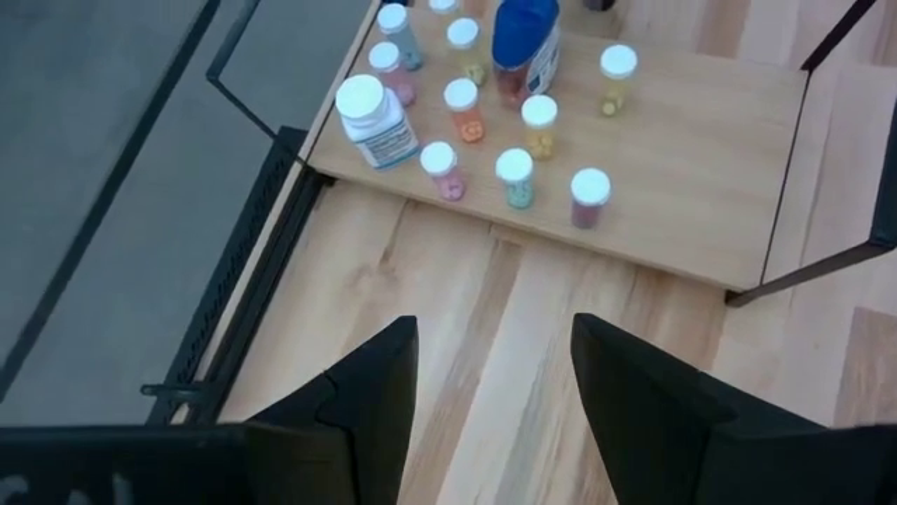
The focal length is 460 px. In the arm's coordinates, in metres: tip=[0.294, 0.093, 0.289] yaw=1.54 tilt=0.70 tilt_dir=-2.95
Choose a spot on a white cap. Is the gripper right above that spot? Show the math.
White cap: at (590, 184)
Going straight down, the gripper lands at: (529, 393)
Error right in the picture ~ 0.052 m
Error up in the picture ~ 0.135 m
Picture right, in the arm's axes = (cos(yaw), sin(yaw)) = (cos(1.54), sin(1.54)) = (0.031, 1.000)
Picture up, in the arm's axes = (-sin(yaw), cos(yaw)) = (-1.000, 0.031)
Move = error right * picture right + error up * picture up = 0.052 * (0.031, 1.000) + 0.135 * (-1.000, 0.031) = (-0.133, 0.056) m
Target = tip + move = (0.294, 0.093) + (-0.133, 0.056) = (0.161, 0.149) m
Distance to move = sqrt((-0.133)**2 + 0.056**2) = 0.144 m
Lined up (within 0.02 m)? 0.144 >= 0.02, so no
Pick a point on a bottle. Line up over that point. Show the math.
Bottle: at (369, 107)
Going straight down, the gripper lands at: (529, 393)
Error right in the picture ~ -0.106 m
Error up in the picture ~ 0.203 m
Picture right, in the arm's axes = (cos(yaw), sin(yaw)) = (cos(1.54), sin(1.54)) = (0.031, 1.000)
Picture up, in the arm's axes = (-sin(yaw), cos(yaw)) = (-1.000, 0.031)
Move = error right * picture right + error up * picture up = -0.106 * (0.031, 1.000) + 0.203 * (-1.000, 0.031) = (-0.206, -0.100) m
Target = tip + move = (0.294, 0.093) + (-0.206, -0.100) = (0.088, -0.007) m
Distance to move = sqrt((-0.206)**2 + (-0.100)**2) = 0.229 m
Lined up to begin with (within 0.02 m)? 0.229 >= 0.02, so no
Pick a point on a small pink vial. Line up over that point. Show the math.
Small pink vial: at (437, 155)
Going straight down, the gripper lands at: (529, 393)
Error right in the picture ~ -0.057 m
Error up in the picture ~ 0.169 m
Picture right, in the arm's axes = (cos(yaw), sin(yaw)) = (cos(1.54), sin(1.54)) = (0.031, 1.000)
Picture up, in the arm's axes = (-sin(yaw), cos(yaw)) = (-1.000, 0.031)
Move = error right * picture right + error up * picture up = -0.057 * (0.031, 1.000) + 0.169 * (-1.000, 0.031) = (-0.171, -0.052) m
Target = tip + move = (0.294, 0.093) + (-0.171, -0.052) = (0.123, 0.041) m
Distance to move = sqrt((-0.171)**2 + (-0.052)**2) = 0.179 m
Lined up to begin with (within 0.02 m)? 0.179 >= 0.02, so no
